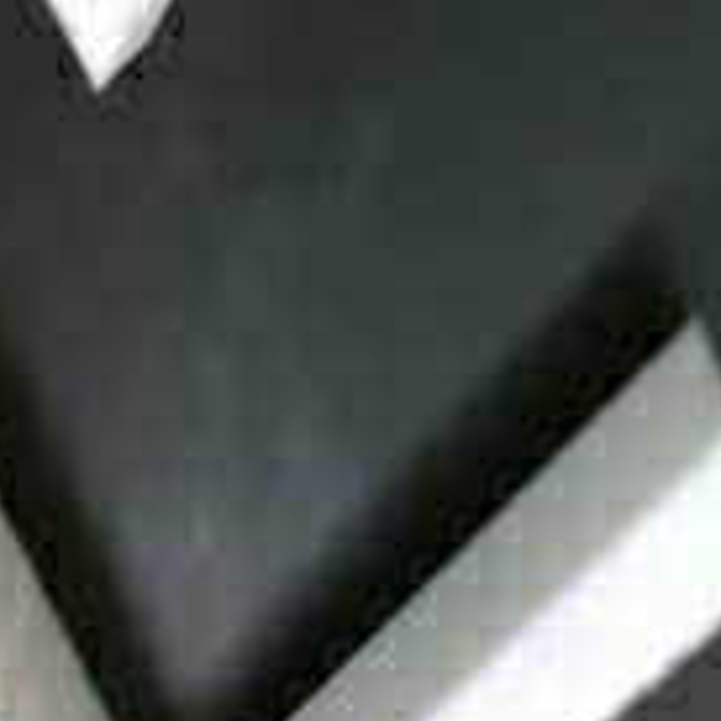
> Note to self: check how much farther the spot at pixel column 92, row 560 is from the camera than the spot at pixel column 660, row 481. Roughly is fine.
4 cm.
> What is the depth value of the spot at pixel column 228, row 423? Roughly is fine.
19 cm.
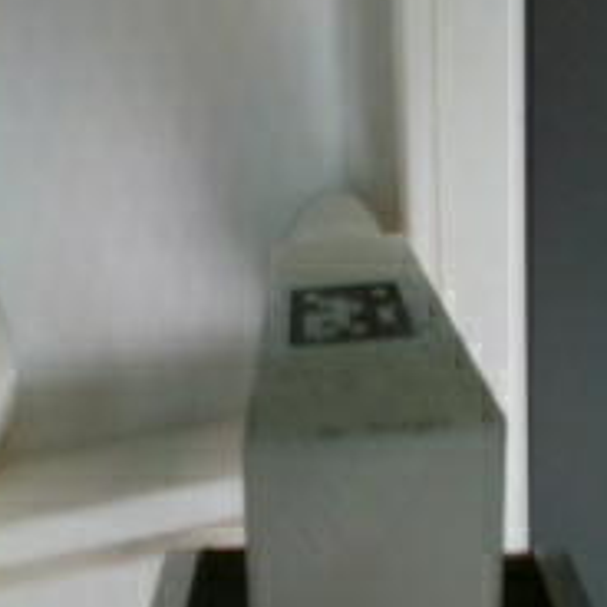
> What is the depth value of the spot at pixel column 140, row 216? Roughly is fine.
15 cm.
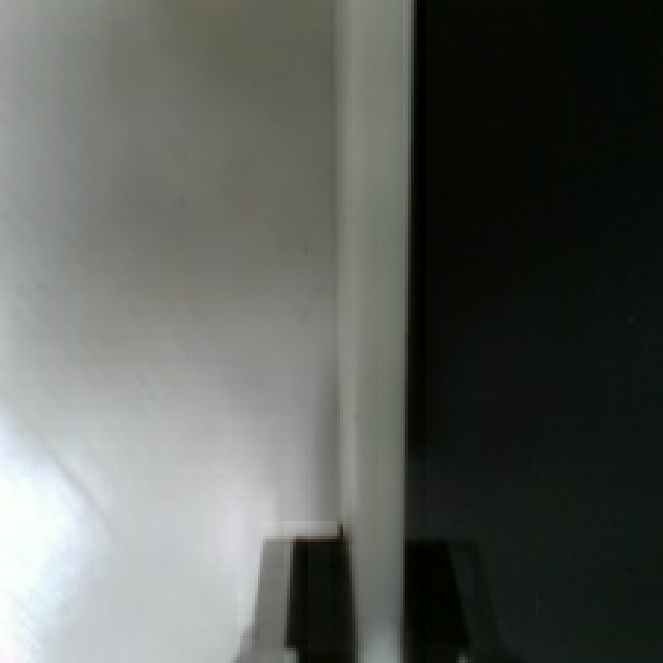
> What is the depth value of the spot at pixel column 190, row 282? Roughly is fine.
12 cm.
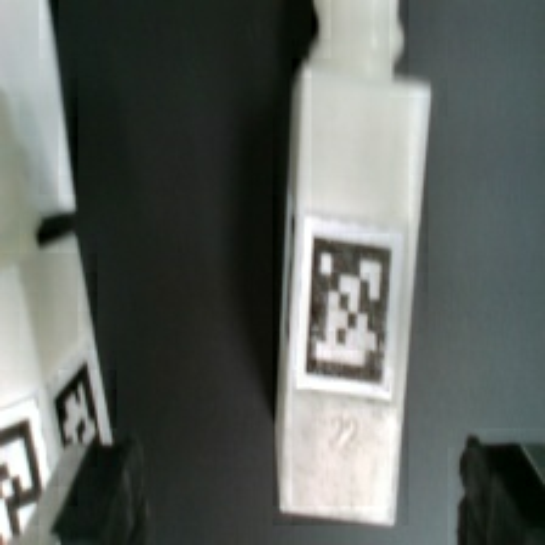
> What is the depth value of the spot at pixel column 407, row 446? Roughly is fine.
13 cm.
